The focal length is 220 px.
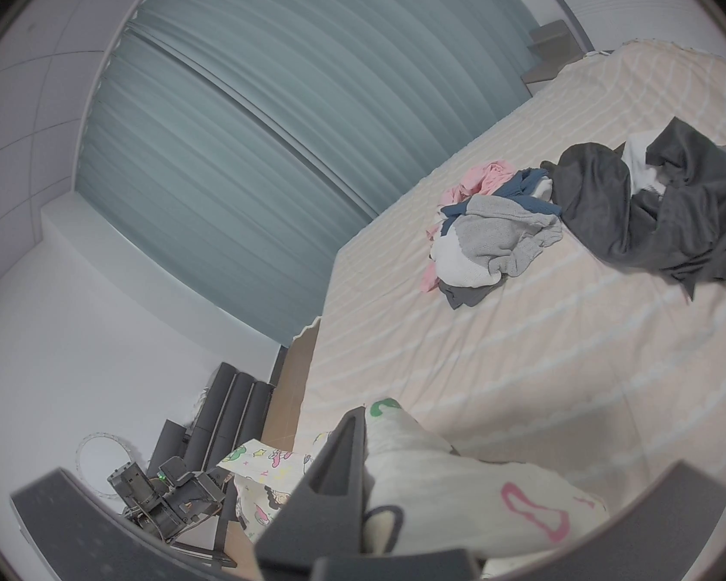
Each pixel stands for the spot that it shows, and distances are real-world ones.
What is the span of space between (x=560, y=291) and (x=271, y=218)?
160.3 cm

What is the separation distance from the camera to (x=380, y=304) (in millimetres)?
668

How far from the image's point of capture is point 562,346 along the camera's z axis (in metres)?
0.244

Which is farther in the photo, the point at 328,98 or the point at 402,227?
the point at 328,98

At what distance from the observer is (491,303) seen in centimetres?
38.3

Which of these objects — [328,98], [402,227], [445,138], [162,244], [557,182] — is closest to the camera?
[557,182]

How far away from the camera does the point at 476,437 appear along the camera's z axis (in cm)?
26.3

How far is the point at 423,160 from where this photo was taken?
4.016 ft

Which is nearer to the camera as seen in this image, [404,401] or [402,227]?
[404,401]

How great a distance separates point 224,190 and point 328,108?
2.882 ft

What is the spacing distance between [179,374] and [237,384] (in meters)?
0.567

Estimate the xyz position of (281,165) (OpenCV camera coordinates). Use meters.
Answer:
(-0.509, -0.779, 1.242)

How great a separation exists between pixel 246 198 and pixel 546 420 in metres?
1.747

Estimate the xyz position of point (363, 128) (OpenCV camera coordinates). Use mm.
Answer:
(0, -933, 1119)

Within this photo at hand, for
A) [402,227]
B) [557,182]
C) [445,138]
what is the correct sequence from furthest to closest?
1. [445,138]
2. [402,227]
3. [557,182]

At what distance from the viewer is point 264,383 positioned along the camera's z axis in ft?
6.180

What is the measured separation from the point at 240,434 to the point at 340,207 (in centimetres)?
191.0

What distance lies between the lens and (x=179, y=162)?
1150mm

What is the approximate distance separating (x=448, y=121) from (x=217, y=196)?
5.218ft

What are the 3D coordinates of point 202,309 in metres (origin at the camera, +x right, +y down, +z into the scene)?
(-1.480, 0.167, 1.792)

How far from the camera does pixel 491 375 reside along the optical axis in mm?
306

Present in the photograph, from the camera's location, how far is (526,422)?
226 millimetres
